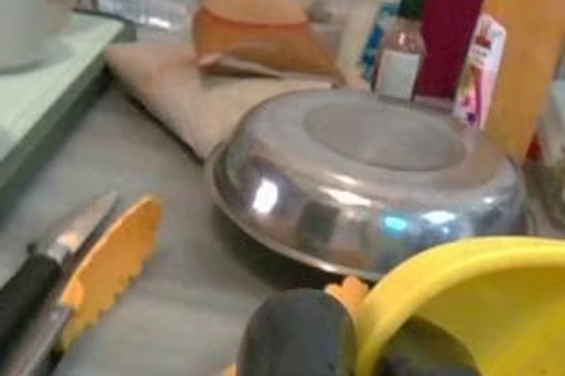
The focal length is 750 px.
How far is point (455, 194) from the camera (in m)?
0.351
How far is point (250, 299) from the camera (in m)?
0.338
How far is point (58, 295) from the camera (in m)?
0.289
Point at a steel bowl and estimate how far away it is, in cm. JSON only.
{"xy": [346, 179], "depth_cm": 34.2}
